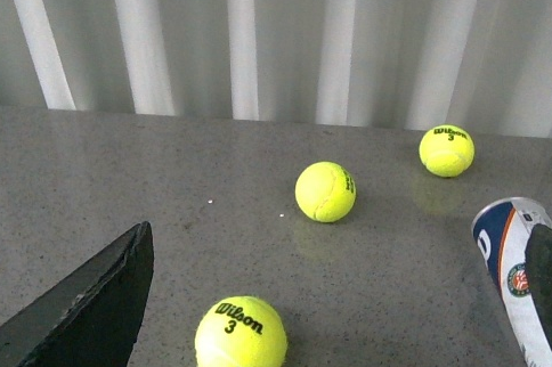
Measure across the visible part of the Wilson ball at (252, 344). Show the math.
Actual span ≈ 6.9 cm
Opposite edges: (194, 344), (287, 344)
Span in pixels = 287 - 194 = 93 px
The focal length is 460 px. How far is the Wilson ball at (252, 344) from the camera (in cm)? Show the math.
Depth = focal length · actual span / span in pixels = 460 · 6.9 / 93 = 34.1 cm
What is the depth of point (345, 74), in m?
0.670
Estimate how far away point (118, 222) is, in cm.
49.9
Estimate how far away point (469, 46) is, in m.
0.640
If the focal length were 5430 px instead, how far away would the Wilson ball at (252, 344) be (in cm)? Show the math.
Depth = focal length · actual span / span in pixels = 5430 · 6.9 / 93 = 402.9 cm
